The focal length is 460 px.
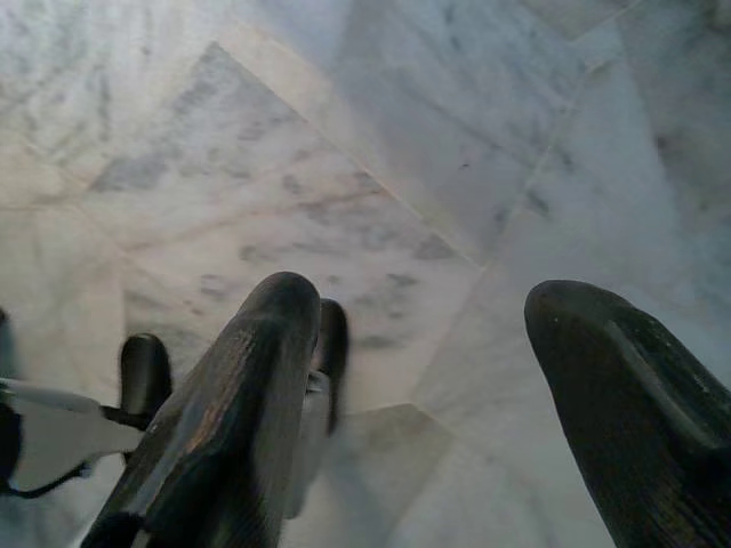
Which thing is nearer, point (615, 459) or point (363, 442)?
point (615, 459)

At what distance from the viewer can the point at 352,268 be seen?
2.125ft

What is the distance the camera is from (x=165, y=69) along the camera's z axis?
655mm

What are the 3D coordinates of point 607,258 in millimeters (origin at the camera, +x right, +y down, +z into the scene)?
(337, -15, 644)

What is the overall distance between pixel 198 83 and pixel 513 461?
69.2 centimetres

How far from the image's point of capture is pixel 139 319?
658 millimetres

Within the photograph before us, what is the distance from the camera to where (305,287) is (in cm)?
10.0

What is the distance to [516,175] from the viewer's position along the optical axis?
641mm

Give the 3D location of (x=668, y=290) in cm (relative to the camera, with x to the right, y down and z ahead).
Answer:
(42.4, 3.0, 64.5)

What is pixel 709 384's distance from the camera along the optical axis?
6.2cm

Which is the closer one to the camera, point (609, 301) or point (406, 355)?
point (609, 301)

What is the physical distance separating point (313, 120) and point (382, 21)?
0.17 m

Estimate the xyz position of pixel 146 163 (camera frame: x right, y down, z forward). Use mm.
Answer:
(-311, -150, 657)

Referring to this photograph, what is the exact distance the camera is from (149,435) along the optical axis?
55 mm

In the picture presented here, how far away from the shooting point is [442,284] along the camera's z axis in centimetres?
64.4

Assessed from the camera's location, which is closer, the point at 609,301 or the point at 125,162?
the point at 609,301

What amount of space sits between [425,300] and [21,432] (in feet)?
1.51

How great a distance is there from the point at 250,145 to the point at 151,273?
230 millimetres

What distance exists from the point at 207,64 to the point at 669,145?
0.66 m

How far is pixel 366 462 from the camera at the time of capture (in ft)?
2.13

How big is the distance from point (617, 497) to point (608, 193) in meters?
0.66
